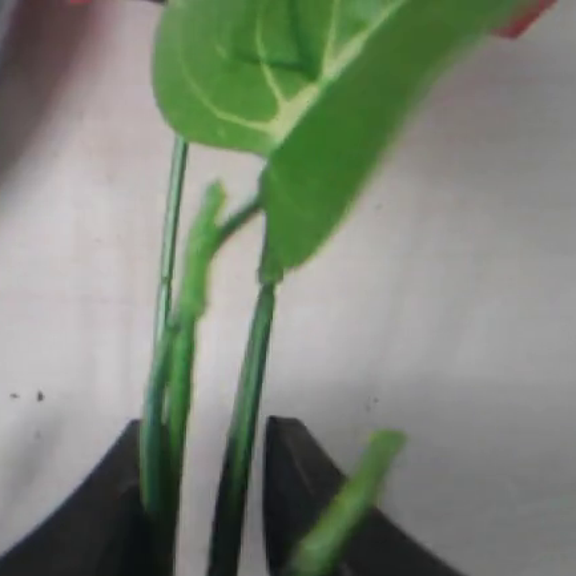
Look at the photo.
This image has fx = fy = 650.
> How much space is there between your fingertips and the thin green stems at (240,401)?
Approx. 1.5 inches.
